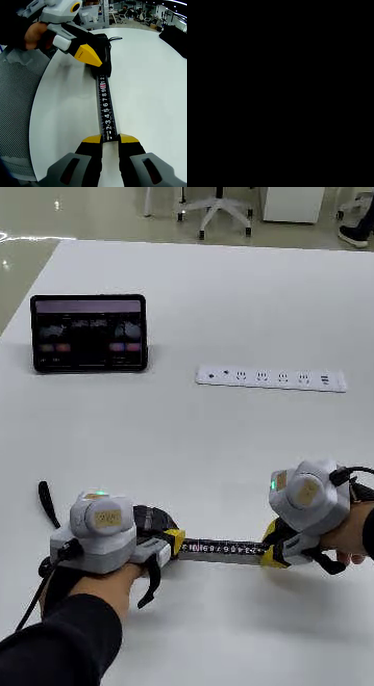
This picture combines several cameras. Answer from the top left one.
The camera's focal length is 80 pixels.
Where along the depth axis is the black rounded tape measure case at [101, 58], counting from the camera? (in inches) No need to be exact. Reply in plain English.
The black rounded tape measure case at [101, 58] sits 6 inches from the camera.
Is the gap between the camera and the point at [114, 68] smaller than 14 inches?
yes
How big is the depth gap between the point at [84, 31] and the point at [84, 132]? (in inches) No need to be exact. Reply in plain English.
The point at [84, 31] sits deeper in the scene than the point at [84, 132], by 1 inch.
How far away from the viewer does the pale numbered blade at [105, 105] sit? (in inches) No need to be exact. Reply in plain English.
The depth of the pale numbered blade at [105, 105] is 5 inches.
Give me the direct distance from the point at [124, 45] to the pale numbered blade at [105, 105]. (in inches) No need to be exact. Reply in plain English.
A straight line from the point at [124, 45] to the pale numbered blade at [105, 105] would be 10 inches long.
